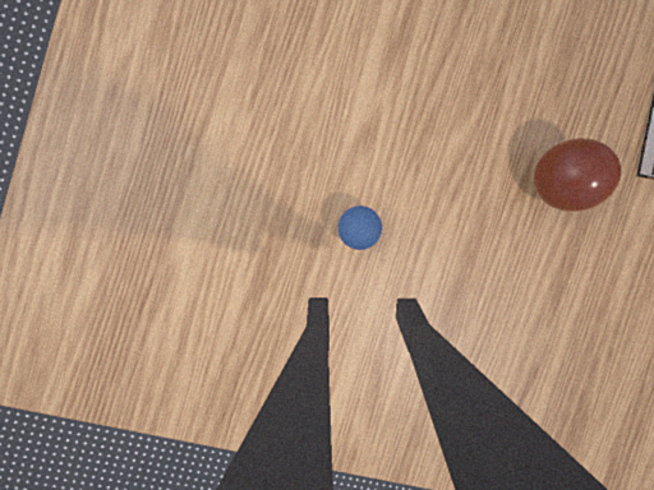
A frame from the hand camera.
From the wrist cam's viewpoint, getting the tool on the ball near <359, 227> means going up.
The lateral offset of the ball near <576, 175> from the gripper fingertips is 4.7 in to the right.
Relative to my fingers, the surface at <167, 423> is on my left.
